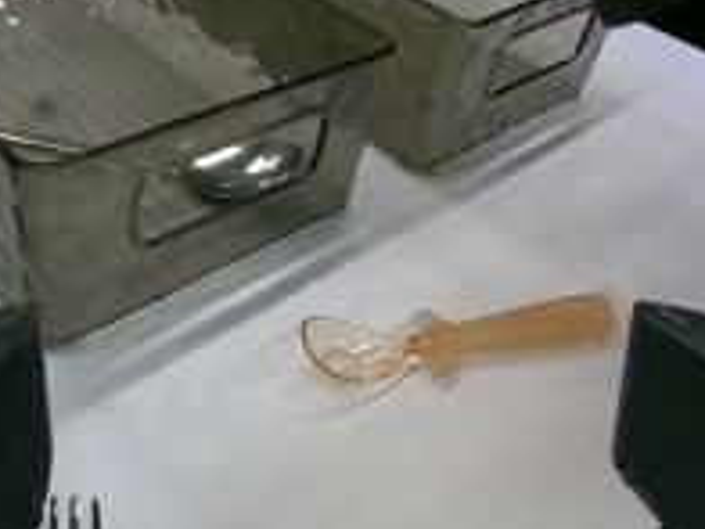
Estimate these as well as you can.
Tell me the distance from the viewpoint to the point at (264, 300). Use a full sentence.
The point at (264, 300) lies at roughly 29.0 centimeters from the camera.
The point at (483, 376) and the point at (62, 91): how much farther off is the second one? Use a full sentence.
The difference in camera distance, the point at (62, 91) minus the point at (483, 376), is 7.6 centimeters.
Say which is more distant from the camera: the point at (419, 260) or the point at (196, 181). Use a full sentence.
Of the pair the point at (419, 260) and the point at (196, 181), the one farther out is the point at (419, 260).
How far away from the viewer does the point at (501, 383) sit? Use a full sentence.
Along the camera's viewing axis, the point at (501, 383) is 28.4 centimeters out.
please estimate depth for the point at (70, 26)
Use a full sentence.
In camera coordinates, the point at (70, 26) has a depth of 40.7 centimeters.
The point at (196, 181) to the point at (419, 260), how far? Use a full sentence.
From the point at (196, 181) to the point at (419, 260) it is 10.3 centimeters.
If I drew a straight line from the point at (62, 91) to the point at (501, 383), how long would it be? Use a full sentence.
From the point at (62, 91) to the point at (501, 383) it is 24.0 centimeters.
